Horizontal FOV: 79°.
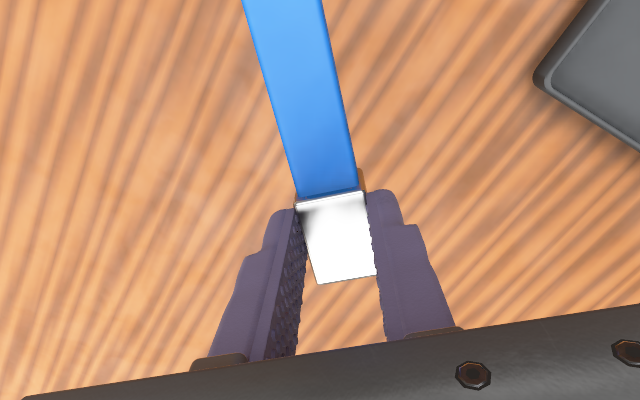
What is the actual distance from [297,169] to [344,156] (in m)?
0.018

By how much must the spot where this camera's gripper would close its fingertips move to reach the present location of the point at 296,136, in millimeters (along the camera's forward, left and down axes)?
(-15, 14, -31)

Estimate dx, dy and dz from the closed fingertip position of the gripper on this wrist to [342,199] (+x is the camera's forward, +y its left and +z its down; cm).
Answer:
(-0.9, -0.2, -0.9)

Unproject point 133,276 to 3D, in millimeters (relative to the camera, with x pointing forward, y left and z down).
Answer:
(317, 152, 62)

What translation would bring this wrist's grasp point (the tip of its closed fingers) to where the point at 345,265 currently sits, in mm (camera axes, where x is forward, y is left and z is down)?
(3, -4, 18)

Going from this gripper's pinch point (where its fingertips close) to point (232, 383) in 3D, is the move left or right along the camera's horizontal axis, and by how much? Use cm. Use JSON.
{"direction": "left", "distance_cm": 2.0}

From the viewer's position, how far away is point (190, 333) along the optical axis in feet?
1.119

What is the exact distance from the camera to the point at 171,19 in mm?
231

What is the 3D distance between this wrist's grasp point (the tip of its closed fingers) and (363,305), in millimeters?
185

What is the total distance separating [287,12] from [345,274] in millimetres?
98

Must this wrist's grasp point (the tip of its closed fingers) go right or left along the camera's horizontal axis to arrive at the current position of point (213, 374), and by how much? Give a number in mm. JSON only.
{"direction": "left", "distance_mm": 24}

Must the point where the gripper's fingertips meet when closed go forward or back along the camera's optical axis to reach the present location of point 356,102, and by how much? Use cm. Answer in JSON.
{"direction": "forward", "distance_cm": 9.5}

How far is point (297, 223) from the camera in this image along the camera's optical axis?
0.485 feet

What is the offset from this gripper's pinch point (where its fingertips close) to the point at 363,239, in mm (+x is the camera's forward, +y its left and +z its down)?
(-2, -11, 7)

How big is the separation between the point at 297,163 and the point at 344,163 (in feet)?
0.056

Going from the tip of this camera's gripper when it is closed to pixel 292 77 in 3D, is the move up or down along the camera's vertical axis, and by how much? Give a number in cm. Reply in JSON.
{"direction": "up", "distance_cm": 4.9}

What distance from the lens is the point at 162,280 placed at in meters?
0.317

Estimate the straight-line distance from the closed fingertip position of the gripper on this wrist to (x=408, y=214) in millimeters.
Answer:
140

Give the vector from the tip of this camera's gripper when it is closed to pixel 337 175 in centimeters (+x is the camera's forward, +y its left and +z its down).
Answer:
(-0.9, 0.0, -1.8)

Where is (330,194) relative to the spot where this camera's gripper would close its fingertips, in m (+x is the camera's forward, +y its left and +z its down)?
(-0.008, 0.002, -0.011)
